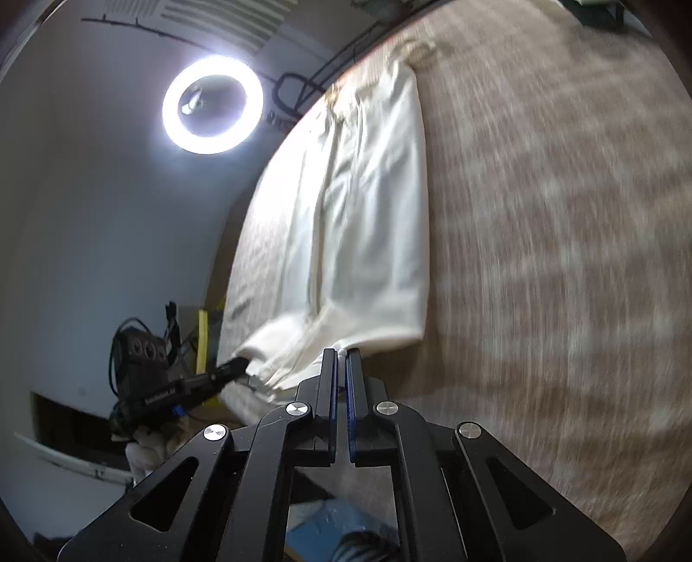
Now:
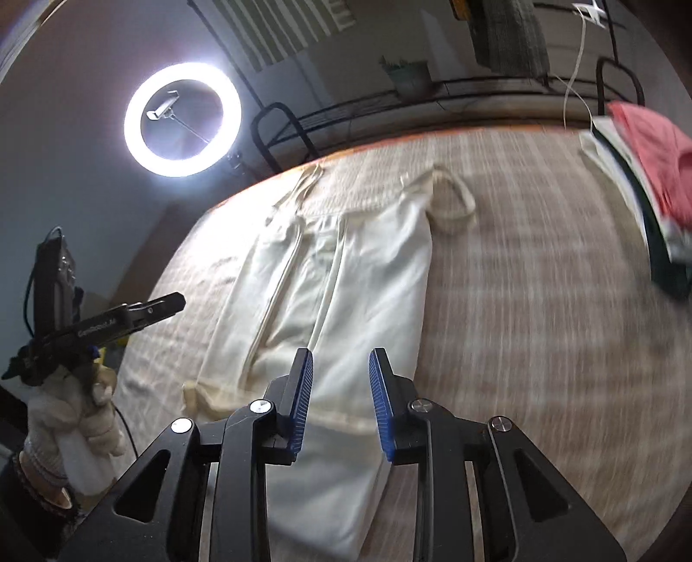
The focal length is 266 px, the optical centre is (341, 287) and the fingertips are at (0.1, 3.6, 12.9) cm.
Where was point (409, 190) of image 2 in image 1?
[391, 57]
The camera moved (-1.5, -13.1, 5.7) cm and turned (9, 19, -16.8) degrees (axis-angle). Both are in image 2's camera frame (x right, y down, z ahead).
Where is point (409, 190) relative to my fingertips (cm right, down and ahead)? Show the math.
In image 1: (391, 57)
Lens distortion: too large to triangulate
Depth ≈ 25.2 cm
Right of the camera ≈ 6.9 cm
Down from the camera ≈ -9.8 cm
Offset = (right, down, depth) − fingertips = (6.9, -9.8, 25.2) − (0.1, 3.6, 12.9) = (6.8, -13.4, 12.3) cm
Would the fingertips close on that exact spot? no
